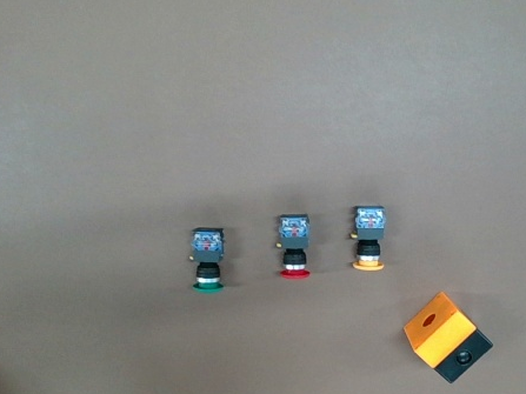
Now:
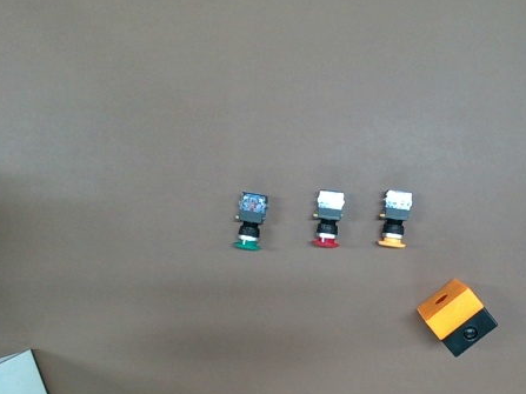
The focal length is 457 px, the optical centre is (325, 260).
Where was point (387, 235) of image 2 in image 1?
[362, 258]
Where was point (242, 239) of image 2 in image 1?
[202, 282]
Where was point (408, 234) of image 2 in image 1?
[386, 251]
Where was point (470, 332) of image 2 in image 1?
[463, 356]
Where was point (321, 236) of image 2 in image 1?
[289, 268]
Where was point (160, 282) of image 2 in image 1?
[120, 335]
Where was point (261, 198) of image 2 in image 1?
[215, 234]
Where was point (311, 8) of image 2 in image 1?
[239, 1]
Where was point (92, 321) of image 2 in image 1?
[54, 384]
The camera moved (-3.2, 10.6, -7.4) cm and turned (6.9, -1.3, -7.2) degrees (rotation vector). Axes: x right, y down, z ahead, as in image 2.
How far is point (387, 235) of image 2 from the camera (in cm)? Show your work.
Same point in image 1: (362, 258)
Lens distortion: small
With the camera's turn undone = (362, 258) rotated by (-6.9, 1.3, 7.2) degrees = (369, 319)
Parallax in y = 319 - 235 = 84 px
Pixels from centre = 319 - 260 = 59 px
Depth = (focal length · move down - pixels from centre · move ahead) / parallax = (457 · 10.6 - 59 · (-7.4)) / 84 = (4844.2 - (-436.6)) / 84 = 5280.8 / 84 = 62.9 cm
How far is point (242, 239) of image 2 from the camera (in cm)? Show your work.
Same point in image 1: (202, 282)
Lens distortion: small
With the camera's turn undone = (202, 282) rotated by (-6.9, 1.3, 7.2) degrees = (206, 322)
Parallax in y = 322 - 239 = 83 px
Pixels from centre = 322 - 260 = 62 px
Depth = (focal length · move down - pixels from centre · move ahead) / parallax = (457 · 10.6 - 62 · (-7.4)) / 83 = (4844.2 - (-458.8)) / 83 = 5303 / 83 = 63.9 cm
